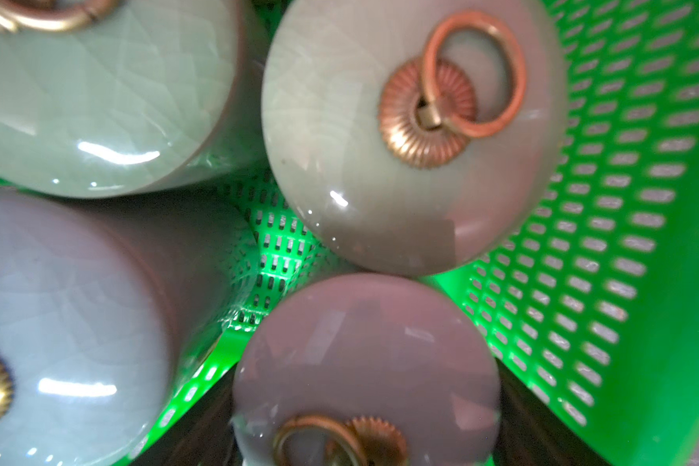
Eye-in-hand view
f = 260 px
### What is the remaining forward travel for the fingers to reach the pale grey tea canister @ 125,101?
~0.006 meters.

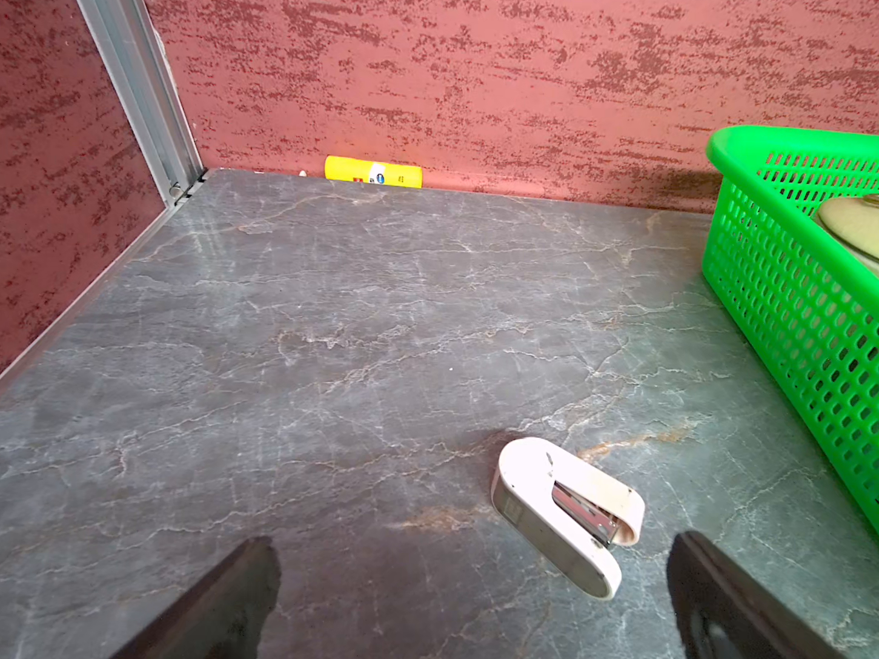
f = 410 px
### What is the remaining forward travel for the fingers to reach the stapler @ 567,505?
~0.065 meters.

